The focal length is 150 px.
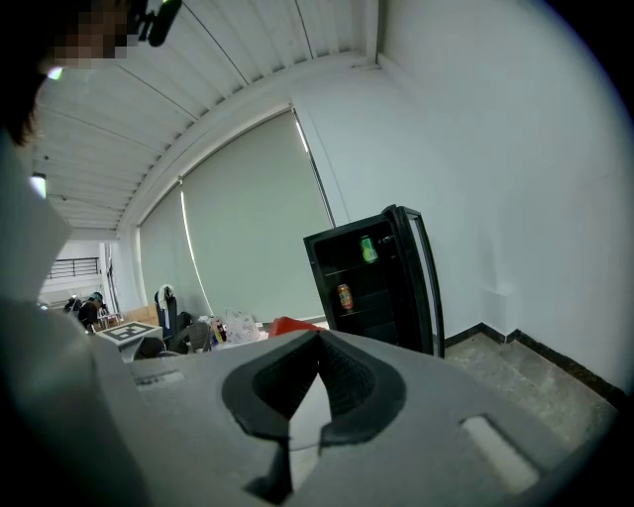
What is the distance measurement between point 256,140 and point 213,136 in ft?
1.883

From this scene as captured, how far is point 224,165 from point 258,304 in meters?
1.508

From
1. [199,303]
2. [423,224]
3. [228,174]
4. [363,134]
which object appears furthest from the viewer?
[199,303]

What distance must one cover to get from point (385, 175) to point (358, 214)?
33.0cm

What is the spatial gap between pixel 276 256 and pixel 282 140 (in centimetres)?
110.5

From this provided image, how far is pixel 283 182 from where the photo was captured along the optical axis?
3.959 feet

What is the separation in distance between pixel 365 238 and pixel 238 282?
1.282 meters

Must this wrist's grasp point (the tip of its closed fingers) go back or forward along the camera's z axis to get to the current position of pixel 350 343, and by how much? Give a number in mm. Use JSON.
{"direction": "back", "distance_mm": 24}

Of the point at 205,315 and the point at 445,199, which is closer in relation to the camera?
the point at 445,199

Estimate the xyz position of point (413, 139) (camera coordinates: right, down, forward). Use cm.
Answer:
(69.0, -83.1, 80.9)

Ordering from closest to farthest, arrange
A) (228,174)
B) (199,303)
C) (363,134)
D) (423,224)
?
(423,224) < (363,134) < (228,174) < (199,303)

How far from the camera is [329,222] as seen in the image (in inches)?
45.18

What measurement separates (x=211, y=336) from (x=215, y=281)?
58.7 centimetres

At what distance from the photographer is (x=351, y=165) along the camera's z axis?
3.020 ft

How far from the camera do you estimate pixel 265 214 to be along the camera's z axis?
1.254 m

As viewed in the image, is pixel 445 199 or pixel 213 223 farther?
pixel 213 223

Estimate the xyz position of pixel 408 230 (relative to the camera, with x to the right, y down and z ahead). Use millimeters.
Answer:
(313, -83, 467)

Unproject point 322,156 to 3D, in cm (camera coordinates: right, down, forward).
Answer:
(3.4, -69.8, 96.1)

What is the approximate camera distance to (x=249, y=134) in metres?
1.266

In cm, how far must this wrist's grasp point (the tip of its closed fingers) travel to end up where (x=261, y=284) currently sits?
132.0

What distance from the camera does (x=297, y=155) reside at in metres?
1.173

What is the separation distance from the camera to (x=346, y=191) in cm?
93.7

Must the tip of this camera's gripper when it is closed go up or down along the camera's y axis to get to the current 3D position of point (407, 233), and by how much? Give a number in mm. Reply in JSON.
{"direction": "up", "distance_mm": 126}

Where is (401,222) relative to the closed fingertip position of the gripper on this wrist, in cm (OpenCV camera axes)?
(30.0, -16.5, 37.0)

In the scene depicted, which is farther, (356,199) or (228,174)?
(228,174)

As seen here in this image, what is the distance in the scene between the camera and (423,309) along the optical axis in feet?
1.541

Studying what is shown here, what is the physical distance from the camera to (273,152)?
121.4cm
